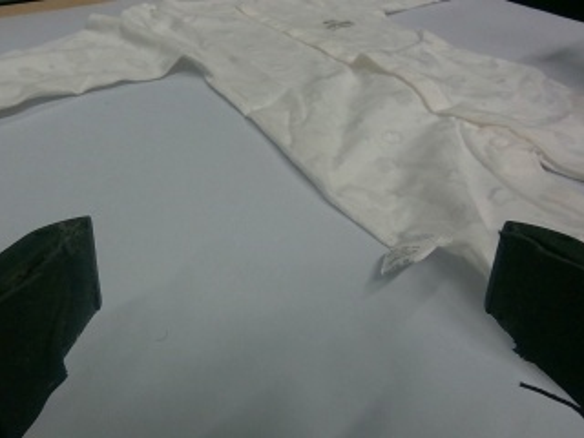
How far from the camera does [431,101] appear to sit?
0.312 metres

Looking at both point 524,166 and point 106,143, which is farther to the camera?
point 524,166

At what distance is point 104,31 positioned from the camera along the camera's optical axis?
13.11 inches

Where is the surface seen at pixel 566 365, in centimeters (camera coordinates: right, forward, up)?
(5.0, 7.7, -2.7)

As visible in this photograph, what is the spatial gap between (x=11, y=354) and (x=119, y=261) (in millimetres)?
115

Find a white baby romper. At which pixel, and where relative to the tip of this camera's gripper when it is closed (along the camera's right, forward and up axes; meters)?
(378, 117), offset (0.061, 0.170, 0.079)

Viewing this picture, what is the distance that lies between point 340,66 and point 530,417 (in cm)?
28.1

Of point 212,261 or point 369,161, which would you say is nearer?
point 212,261

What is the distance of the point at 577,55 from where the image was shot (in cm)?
43.7

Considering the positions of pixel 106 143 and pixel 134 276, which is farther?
pixel 106 143

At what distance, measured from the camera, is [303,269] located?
0.593 ft

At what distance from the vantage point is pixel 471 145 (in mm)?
277

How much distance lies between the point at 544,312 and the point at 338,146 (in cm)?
18.6

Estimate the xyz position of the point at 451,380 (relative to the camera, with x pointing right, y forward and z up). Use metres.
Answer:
(0.059, 0.153, -0.060)

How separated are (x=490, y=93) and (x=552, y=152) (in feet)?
0.279

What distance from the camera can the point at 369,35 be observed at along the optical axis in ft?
1.324

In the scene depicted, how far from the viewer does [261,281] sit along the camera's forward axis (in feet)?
0.565

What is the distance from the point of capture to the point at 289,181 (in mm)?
224
